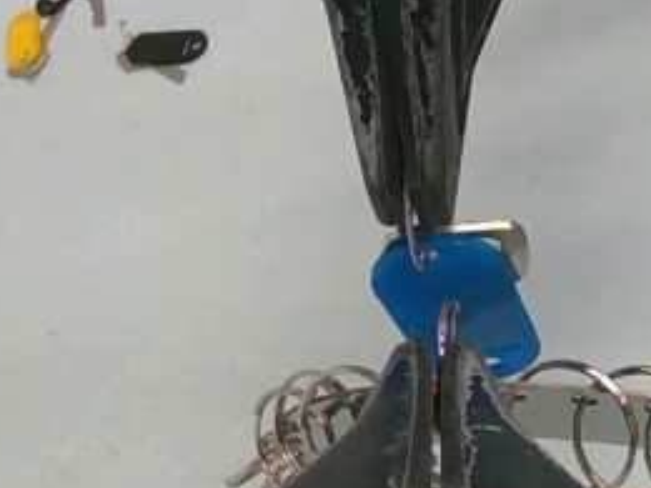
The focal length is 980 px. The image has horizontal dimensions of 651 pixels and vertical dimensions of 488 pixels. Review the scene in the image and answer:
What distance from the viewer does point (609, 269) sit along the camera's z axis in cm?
38.6

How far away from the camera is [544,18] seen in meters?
0.461

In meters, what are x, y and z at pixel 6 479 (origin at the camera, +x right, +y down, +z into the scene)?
(-0.139, 0.104, 0.452)

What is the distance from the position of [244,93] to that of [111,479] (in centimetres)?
20.1

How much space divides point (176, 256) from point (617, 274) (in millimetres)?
209

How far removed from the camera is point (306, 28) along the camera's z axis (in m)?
0.517

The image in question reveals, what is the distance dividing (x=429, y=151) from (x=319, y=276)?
0.295 metres

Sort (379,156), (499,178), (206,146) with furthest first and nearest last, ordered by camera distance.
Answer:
1. (206,146)
2. (499,178)
3. (379,156)

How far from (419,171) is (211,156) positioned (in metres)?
0.360

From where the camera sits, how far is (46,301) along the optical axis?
1.623ft

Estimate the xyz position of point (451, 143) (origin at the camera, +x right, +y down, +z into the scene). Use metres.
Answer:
(0.019, -0.015, 0.148)

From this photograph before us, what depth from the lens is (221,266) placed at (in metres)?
0.463

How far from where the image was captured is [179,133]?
1.691ft

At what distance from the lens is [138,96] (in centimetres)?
54.1

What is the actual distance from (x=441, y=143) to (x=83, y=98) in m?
0.442

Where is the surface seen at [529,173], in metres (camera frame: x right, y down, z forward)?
(0.090, -0.031, 0.422)

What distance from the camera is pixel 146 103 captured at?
53.6cm

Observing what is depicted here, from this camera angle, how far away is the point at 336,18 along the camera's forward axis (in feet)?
0.469

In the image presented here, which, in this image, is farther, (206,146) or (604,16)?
(206,146)

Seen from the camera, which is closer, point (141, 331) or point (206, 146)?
point (141, 331)

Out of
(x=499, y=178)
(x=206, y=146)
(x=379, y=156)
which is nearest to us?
(x=379, y=156)
